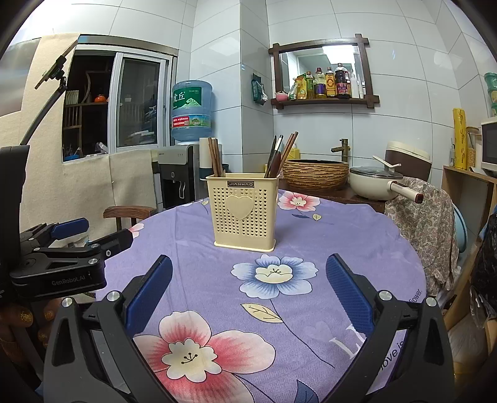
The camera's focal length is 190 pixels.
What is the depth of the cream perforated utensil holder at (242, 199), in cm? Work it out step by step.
Actual size ≈ 13.3 cm
Edge pixels: (211, 210), (275, 213)
Size in pixels = √((275 − 211)² + (213 − 210)²) = 64 px
Distance = focal length × actual size ÷ size in pixels = 190 × 13.3 ÷ 64 = 39.5 cm
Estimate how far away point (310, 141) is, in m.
1.256
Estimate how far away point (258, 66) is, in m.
1.121
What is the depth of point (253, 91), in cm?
109.3
